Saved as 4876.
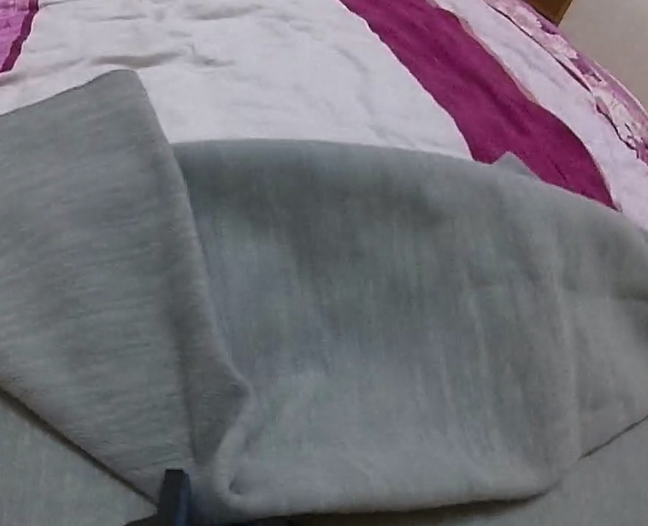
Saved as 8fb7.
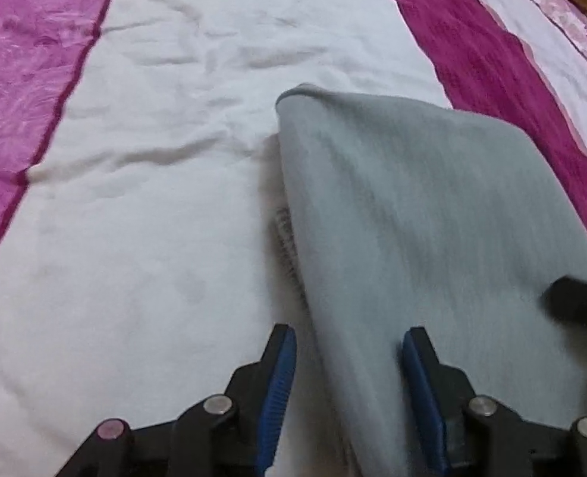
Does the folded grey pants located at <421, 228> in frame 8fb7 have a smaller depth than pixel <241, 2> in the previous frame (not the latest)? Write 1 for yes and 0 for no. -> 1
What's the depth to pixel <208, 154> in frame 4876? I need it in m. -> 0.142 meters
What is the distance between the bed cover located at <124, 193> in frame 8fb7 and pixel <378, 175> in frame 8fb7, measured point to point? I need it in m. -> 0.123 meters
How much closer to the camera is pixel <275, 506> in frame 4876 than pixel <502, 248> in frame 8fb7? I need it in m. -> 0.047 meters
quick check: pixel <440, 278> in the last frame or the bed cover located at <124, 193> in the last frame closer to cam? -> pixel <440, 278> in the last frame
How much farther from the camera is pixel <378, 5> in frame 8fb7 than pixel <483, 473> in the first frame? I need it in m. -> 0.177 meters
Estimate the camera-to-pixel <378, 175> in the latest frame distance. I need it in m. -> 0.148 meters
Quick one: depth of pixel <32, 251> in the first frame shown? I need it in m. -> 0.117 meters
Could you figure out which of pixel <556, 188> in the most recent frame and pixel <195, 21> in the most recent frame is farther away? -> pixel <195, 21> in the most recent frame
